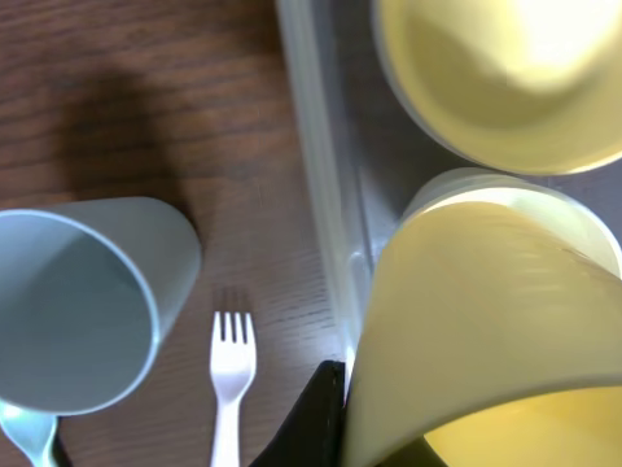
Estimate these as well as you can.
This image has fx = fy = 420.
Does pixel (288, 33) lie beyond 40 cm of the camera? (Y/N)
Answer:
N.
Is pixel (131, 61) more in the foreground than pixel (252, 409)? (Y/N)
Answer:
Y.
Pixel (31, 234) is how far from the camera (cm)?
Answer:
16.8 cm.
